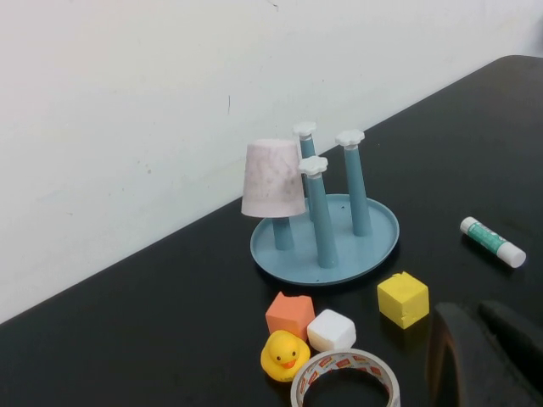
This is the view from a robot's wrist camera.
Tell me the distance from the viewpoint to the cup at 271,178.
588 millimetres
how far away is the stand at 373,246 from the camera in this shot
641 millimetres
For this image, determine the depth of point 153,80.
694 millimetres
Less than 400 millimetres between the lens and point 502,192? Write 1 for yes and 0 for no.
0
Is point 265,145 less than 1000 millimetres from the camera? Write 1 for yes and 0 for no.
1
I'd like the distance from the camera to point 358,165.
614 millimetres
